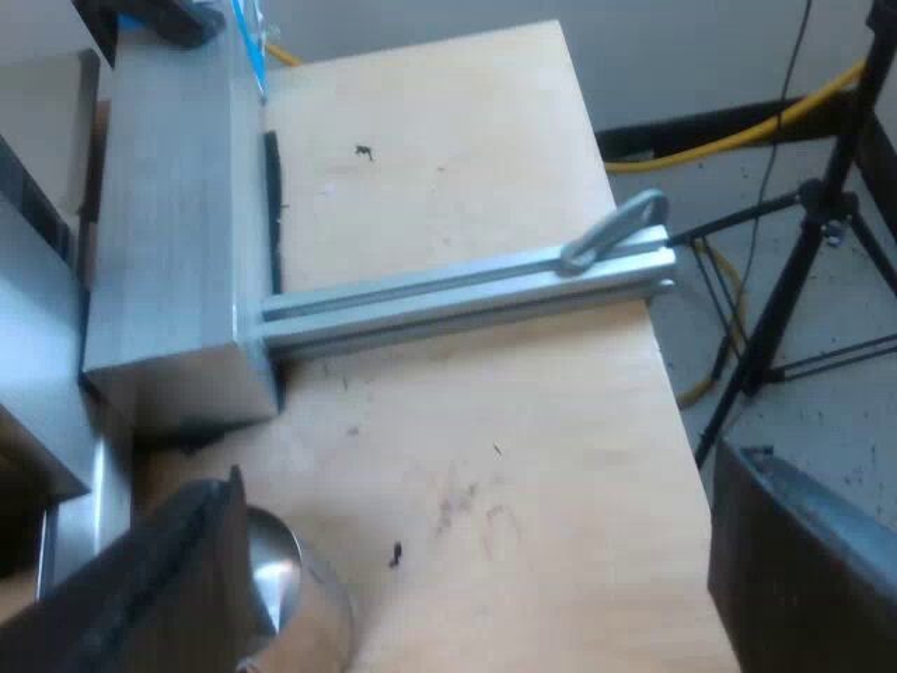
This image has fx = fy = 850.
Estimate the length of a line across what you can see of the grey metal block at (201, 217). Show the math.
Physical size: about 10.6 cm
Opposite edges: (100, 222), (267, 215)
Apparent size = sqrt((267 - 100)^2 + (222 - 215)^2) = 167 px
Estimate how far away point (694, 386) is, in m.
1.310
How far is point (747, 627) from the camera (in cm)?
10.3
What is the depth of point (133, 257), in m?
0.466
